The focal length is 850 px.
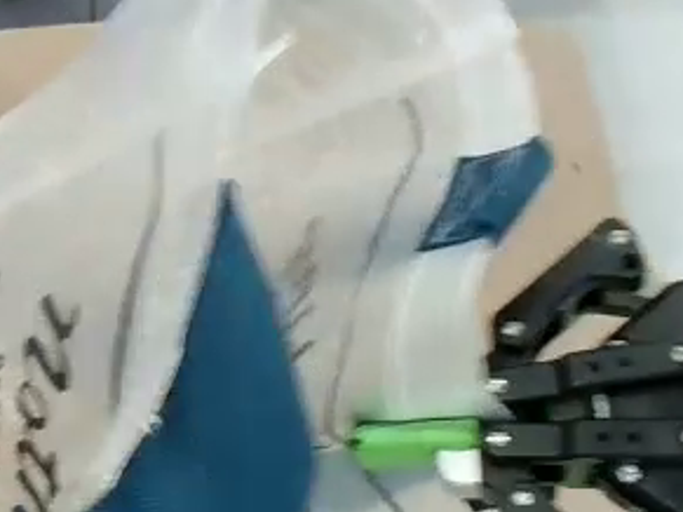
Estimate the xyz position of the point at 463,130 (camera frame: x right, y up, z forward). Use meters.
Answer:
(0.037, 0.038, 0.253)

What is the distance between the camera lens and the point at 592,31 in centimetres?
137.9

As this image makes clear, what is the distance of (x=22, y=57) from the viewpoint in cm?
44.8

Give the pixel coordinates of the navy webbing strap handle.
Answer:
(214, 440)

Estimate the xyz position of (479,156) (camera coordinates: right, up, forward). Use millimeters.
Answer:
(42, 30, 252)

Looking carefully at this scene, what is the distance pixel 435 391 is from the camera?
9.84 inches

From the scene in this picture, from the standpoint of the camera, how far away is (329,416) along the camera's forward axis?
26.3cm

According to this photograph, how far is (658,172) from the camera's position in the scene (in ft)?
4.312

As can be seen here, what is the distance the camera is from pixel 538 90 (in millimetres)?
757

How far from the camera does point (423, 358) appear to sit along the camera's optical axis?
25.1 cm

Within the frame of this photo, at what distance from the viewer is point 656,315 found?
9.61 inches
